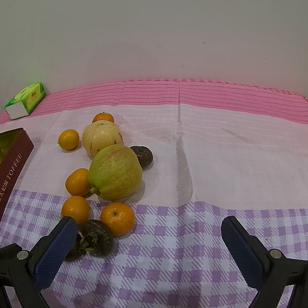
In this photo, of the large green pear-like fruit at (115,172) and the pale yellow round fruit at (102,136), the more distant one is the pale yellow round fruit.
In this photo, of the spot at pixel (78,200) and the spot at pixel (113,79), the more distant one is the spot at pixel (113,79).
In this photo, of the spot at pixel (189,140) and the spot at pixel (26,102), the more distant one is the spot at pixel (26,102).
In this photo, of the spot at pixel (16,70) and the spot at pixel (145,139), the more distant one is the spot at pixel (16,70).
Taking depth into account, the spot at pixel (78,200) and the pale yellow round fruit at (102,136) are 9.9 cm apart.
